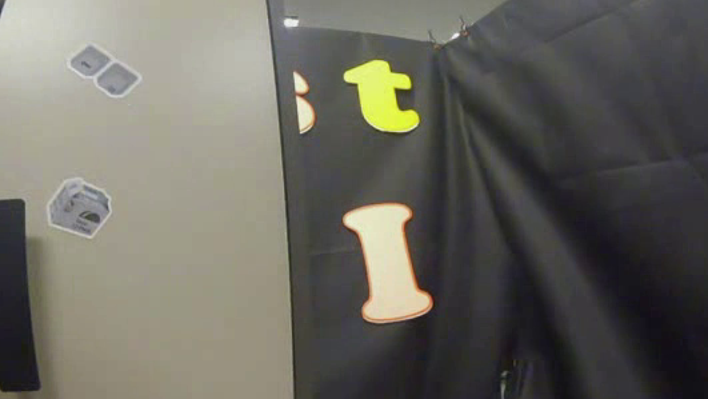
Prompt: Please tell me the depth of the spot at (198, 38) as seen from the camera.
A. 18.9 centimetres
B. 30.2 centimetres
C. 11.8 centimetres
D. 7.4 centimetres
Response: B

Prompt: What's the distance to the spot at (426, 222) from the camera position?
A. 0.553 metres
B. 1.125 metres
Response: B

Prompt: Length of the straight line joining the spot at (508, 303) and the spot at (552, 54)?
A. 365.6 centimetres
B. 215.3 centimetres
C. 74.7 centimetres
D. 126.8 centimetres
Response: C

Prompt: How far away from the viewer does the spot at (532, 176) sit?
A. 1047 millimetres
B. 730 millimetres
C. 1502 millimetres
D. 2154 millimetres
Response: A

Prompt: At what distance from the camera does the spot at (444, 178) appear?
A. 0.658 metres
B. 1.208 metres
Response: B

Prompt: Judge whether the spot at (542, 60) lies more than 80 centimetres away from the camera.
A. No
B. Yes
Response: B

